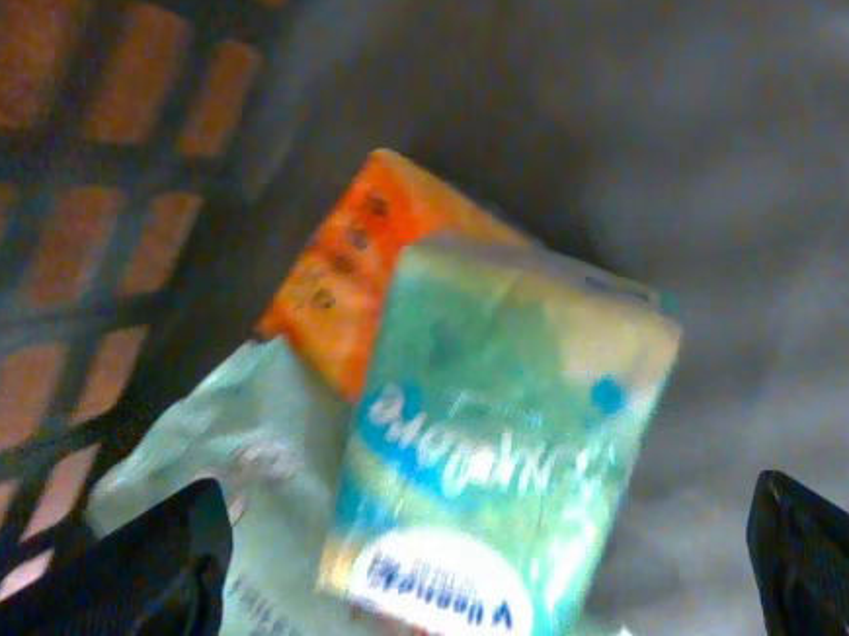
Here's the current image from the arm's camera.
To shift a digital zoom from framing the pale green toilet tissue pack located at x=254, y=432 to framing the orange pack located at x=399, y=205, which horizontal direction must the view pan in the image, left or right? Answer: right
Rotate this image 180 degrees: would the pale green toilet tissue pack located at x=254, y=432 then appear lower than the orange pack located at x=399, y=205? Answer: no
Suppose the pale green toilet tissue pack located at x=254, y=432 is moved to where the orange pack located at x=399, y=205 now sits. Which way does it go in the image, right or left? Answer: right
